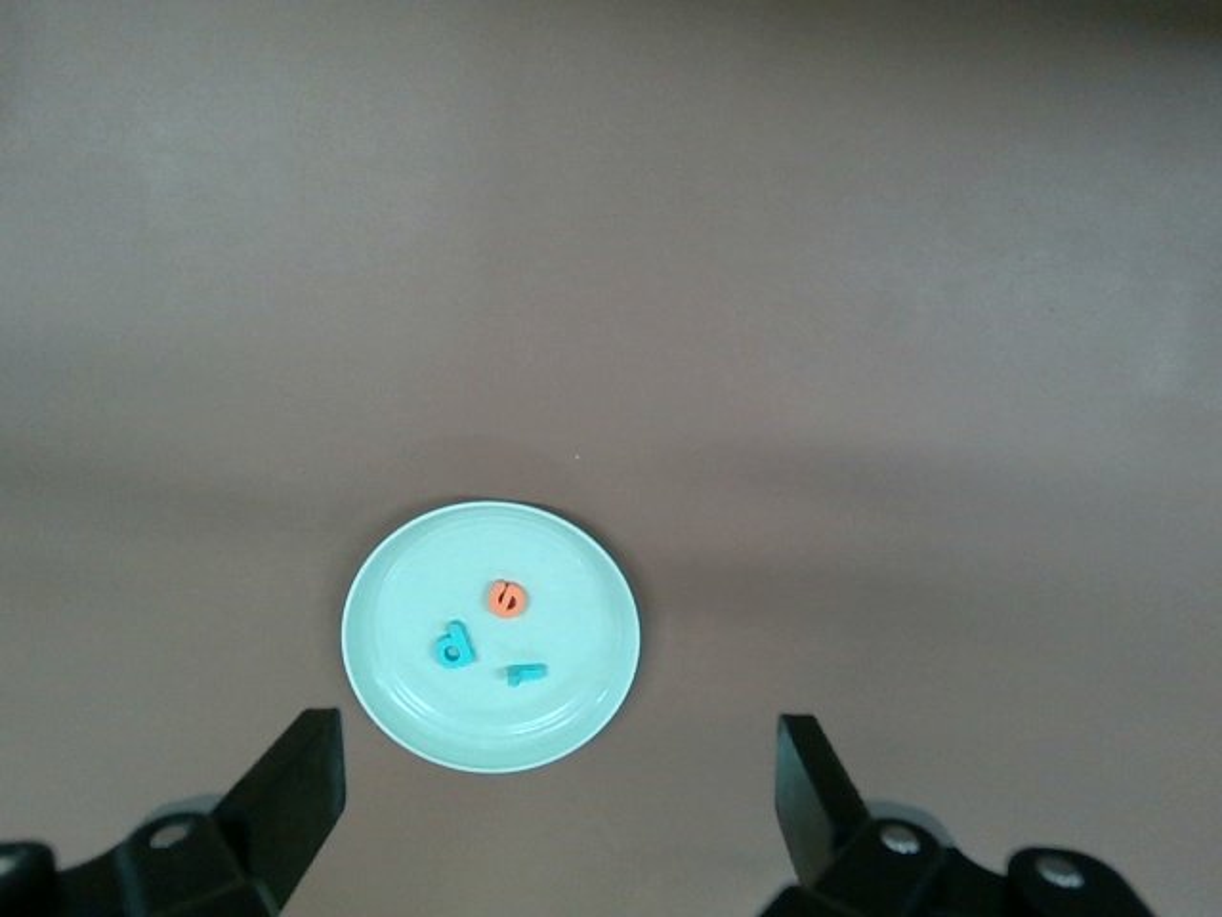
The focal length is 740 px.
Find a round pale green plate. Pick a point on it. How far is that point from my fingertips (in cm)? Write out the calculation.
Where the fingertips would meet: at (567, 730), depth ≈ 16.4 cm
Round pale green plate: at (426, 581), depth ≈ 50.2 cm
Forward = object depth - fingertip depth = 50.2 - 16.4 = 33.8 cm
Right of the fingertips ≈ -11.7 cm
Down from the fingertips ≈ 2.2 cm
Distance = √(forward² + right² + down²) = √(33.8² + (-11.7)² + 2.2²) = 35.8 cm
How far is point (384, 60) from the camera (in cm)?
43.5
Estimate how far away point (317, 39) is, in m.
0.43
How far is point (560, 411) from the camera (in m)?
0.48
